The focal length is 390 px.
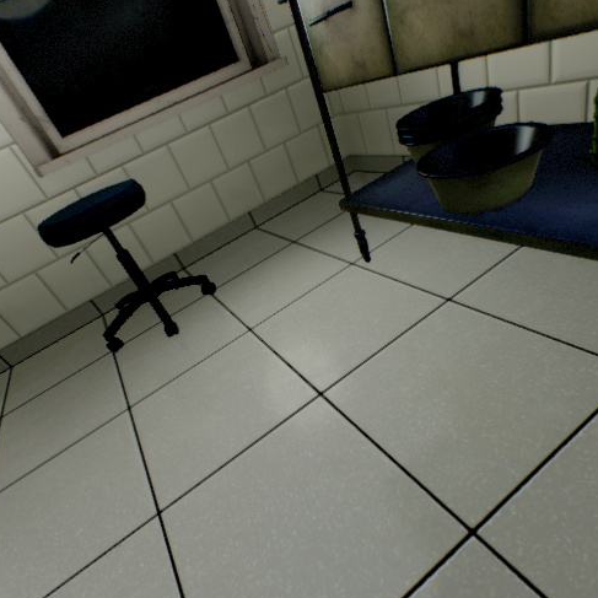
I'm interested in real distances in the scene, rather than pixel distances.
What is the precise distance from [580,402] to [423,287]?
0.60m

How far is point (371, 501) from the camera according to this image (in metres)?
0.76

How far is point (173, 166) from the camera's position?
213 centimetres

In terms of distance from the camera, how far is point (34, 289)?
197 cm

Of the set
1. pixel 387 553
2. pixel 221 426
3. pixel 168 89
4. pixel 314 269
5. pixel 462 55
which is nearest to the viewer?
pixel 387 553

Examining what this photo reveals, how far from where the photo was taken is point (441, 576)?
0.62 metres

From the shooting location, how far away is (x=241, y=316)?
5.23ft

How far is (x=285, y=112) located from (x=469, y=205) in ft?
5.41

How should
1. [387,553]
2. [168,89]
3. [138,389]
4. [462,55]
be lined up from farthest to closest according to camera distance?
1. [168,89]
2. [138,389]
3. [462,55]
4. [387,553]

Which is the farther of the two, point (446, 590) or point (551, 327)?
point (551, 327)

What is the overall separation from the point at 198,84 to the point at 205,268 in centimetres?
97

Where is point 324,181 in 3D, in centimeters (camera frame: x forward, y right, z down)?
(257, 17, -74)

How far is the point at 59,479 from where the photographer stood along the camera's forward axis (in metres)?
1.15

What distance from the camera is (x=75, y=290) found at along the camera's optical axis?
81.1 inches

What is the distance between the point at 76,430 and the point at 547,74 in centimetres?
206

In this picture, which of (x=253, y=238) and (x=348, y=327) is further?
(x=253, y=238)

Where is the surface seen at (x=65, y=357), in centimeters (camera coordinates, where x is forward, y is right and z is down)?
(186, -111, 29)

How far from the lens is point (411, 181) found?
4.54 ft

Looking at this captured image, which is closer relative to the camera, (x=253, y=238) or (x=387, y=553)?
(x=387, y=553)

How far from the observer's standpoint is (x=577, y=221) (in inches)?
33.3

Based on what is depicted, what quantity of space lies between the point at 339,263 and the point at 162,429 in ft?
3.09

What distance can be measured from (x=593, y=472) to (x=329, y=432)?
0.53 meters

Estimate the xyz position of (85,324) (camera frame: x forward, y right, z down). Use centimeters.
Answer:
(211, -115, 15)
